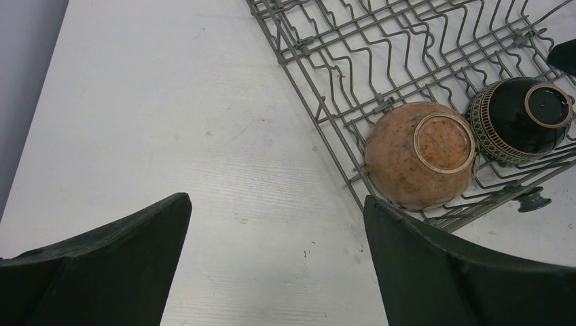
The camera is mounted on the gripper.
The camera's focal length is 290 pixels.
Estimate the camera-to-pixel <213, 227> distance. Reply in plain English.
Somewhere near 35cm.
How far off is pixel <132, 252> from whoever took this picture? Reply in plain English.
Pixel <132, 252> sits about 9cm away.
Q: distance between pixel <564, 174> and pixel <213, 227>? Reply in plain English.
About 46cm.
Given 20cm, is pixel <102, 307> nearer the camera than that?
yes
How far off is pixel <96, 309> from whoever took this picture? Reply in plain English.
8cm or so.
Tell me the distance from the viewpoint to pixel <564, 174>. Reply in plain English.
38cm from the camera.
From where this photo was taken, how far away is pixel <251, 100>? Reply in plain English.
About 39cm from the camera.
